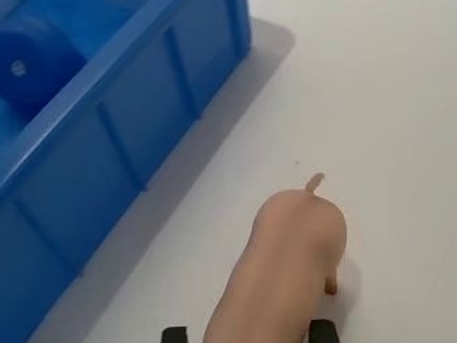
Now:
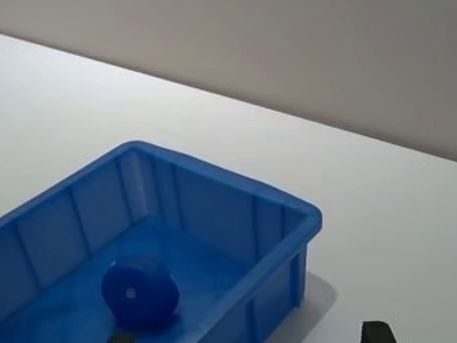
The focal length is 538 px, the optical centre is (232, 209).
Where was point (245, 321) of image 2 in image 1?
[170, 71]
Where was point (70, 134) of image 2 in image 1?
out of view
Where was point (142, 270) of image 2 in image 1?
[23, 32]
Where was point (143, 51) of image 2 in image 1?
out of view
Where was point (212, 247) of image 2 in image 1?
[129, 8]
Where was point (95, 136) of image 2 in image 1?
out of view
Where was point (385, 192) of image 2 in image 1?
out of view
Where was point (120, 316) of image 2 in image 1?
[14, 105]
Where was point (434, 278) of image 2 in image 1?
out of view
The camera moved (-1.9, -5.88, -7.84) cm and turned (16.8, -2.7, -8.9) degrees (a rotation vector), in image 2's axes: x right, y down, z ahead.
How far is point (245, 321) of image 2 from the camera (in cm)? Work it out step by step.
In image 1: (170, 71)
Lens distortion: small
With the camera's turn undone = (170, 71) rotated by (-16.8, 2.7, 8.9) degrees = (206, 226)
Shift in y = 226 − 321 = -95 px
Pixels from centre = 226 − 209 = 17 px
Depth = (focal length × move down − pixels from centre × move ahead) ÷ shift = (538 × (-5.88) − 17 × (-7.84)) ÷ (-95) = (-3163.44 − (-133.28)) ÷ (-95) = -3030.16 ÷ (-95) = 31.9 cm
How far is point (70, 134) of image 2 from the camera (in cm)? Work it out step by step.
In image 1: out of view, so can't triangulate
Depth ≈ 59.3 cm
